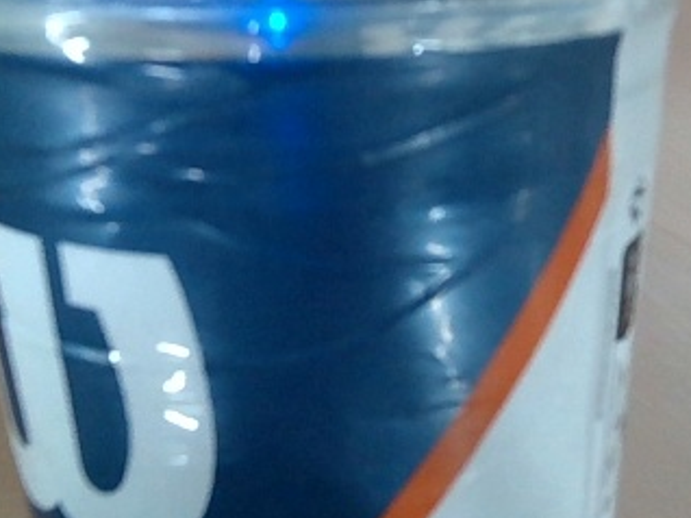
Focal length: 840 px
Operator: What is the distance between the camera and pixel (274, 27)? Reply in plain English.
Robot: It's about 9.8 cm away.
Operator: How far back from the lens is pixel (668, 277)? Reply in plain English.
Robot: About 26.4 cm.
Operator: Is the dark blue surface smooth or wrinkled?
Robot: wrinkled
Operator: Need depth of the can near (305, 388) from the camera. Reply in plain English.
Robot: About 9.9 cm from the camera.
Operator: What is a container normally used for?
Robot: holding or storing things
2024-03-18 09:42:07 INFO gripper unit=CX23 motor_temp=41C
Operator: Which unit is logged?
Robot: CX23
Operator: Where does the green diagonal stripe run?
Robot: The diagonal stripe is orange, not green, and it runs along the right edge of the blue area.
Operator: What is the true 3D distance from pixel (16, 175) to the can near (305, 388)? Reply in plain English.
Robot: 4.4 cm
